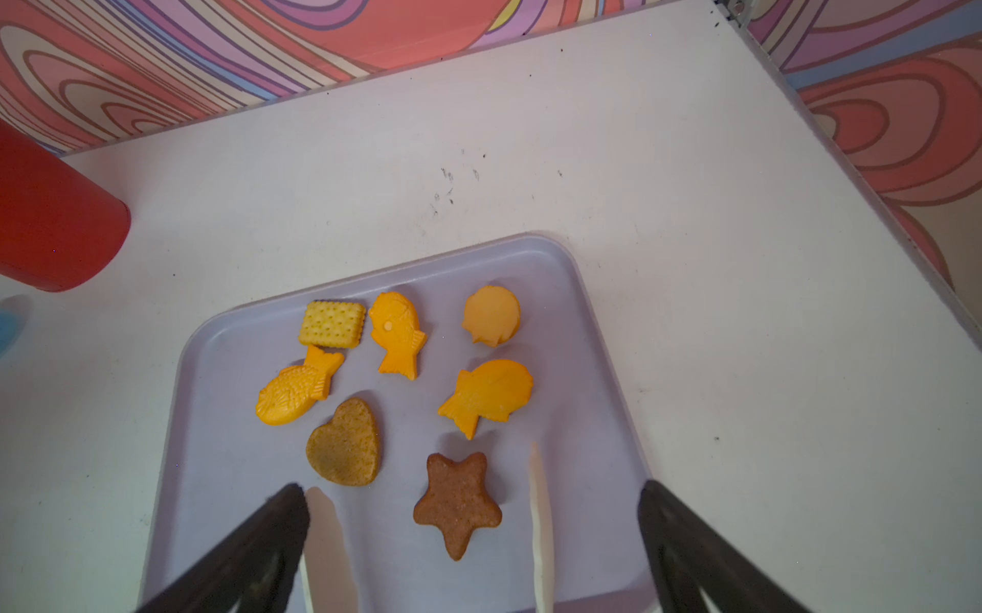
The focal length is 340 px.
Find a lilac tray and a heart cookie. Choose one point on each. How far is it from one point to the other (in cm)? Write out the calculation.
Lilac tray: pixel (230, 461), depth ~ 24.4 cm
Heart cookie: pixel (342, 443), depth ~ 23.0 cm
Difference across the image ~ 8.7 cm
Depth difference = 24.4 - 23.0 = 1.4 cm
Straight-line distance = sqrt(difference across the image**2 + depth difference**2) = sqrt(8.7**2 + 1.4**2) = 8.8 cm
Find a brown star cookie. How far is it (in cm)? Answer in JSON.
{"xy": [455, 507], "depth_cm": 19.9}
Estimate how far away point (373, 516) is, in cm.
22.0
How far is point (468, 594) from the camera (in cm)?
19.7
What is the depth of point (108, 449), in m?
0.258
